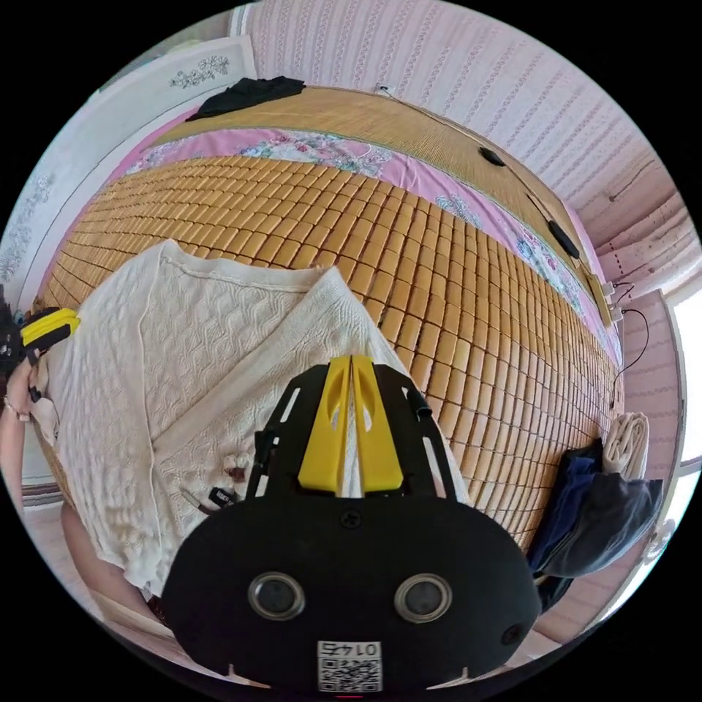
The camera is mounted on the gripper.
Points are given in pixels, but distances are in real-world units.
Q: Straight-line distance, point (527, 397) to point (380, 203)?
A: Estimated: 39.5cm.
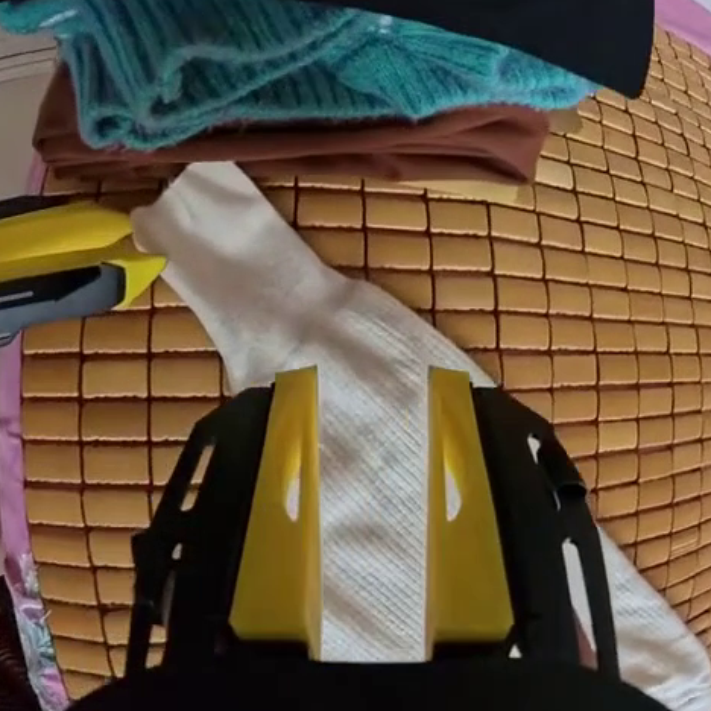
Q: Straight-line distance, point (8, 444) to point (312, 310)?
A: Estimated: 25.0cm.
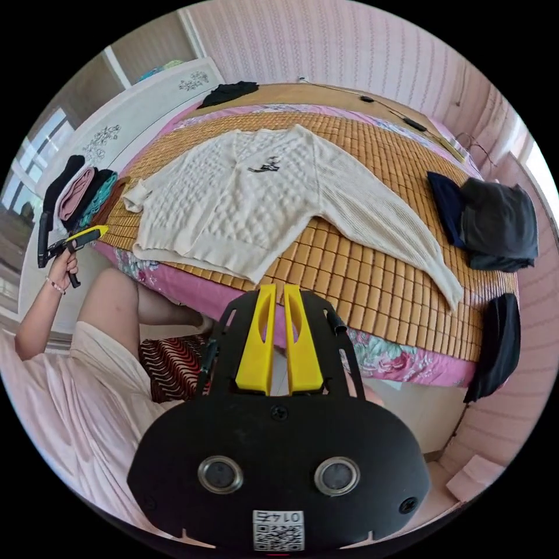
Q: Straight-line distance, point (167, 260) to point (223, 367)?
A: Estimated: 39.8cm.
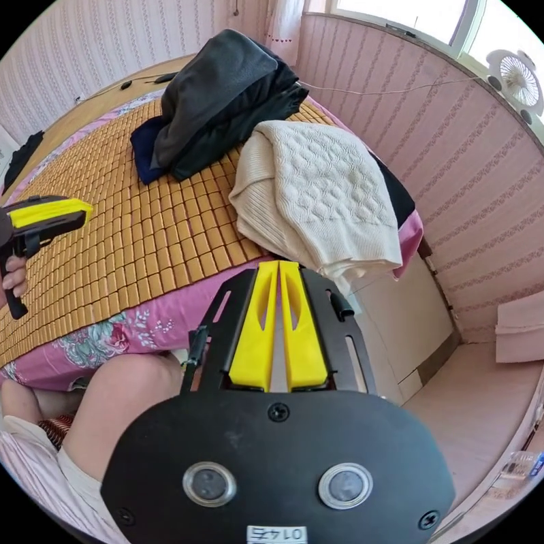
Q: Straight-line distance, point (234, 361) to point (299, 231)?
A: Estimated: 28.1cm.
